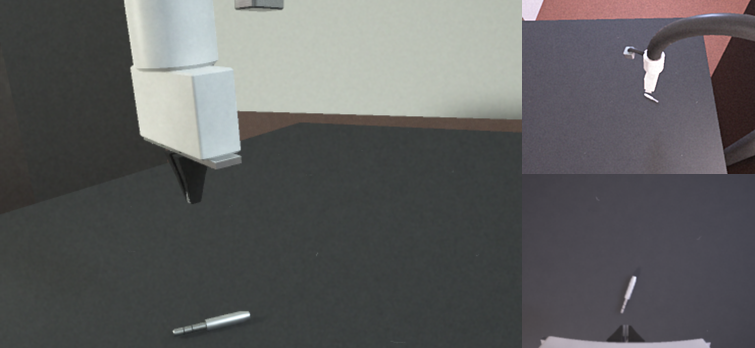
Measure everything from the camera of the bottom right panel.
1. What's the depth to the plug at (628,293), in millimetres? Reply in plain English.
In camera coordinates, the plug at (628,293) has a depth of 263 mm.
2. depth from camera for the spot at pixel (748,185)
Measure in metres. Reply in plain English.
The spot at pixel (748,185) appears at a camera distance of 0.265 m.
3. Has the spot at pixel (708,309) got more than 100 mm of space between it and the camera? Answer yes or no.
yes
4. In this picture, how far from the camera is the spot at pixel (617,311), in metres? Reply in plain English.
The camera sees the spot at pixel (617,311) at a depth of 0.276 m.
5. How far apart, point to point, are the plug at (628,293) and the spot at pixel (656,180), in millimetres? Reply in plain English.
The plug at (628,293) and the spot at pixel (656,180) sit about 208 mm from each other.
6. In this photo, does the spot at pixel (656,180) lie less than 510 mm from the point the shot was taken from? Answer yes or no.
yes
